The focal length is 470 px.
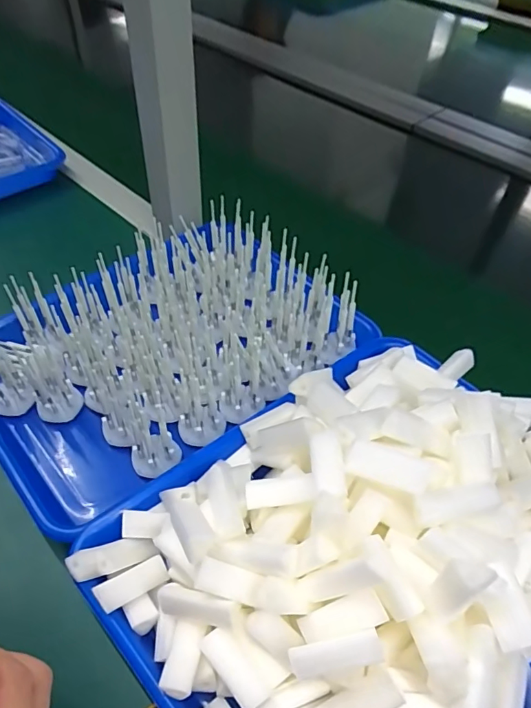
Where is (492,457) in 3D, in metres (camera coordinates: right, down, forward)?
(0.129, 0.067, 0.282)

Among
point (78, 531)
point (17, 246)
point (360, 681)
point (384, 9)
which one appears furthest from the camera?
point (384, 9)

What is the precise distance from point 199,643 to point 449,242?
1.451 metres

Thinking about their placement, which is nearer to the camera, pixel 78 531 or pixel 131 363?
pixel 78 531

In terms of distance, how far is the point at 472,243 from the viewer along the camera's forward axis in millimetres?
1495

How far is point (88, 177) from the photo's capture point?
2.385 feet

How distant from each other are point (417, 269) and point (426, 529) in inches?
54.06

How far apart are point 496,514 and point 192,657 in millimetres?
193

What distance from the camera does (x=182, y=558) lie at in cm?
26.2

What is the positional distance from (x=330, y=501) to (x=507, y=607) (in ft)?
0.343

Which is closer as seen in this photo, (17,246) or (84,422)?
(84,422)

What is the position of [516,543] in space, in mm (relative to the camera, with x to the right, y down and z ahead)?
(145, 116, 272)

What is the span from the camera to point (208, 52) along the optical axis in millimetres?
1127

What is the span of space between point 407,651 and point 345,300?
0.283 meters

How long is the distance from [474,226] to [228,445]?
130.7 centimetres

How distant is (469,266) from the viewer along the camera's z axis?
59.14 inches

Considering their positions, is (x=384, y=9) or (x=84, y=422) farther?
(x=384, y=9)

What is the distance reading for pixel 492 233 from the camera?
4.786 feet

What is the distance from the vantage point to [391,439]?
288mm

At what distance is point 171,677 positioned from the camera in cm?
21.1

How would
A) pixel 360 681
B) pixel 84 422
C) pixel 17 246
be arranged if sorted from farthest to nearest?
pixel 17 246, pixel 84 422, pixel 360 681

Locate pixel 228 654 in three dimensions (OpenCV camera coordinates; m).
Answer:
(-0.019, 0.165, 0.221)

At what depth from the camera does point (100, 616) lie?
24.6 centimetres
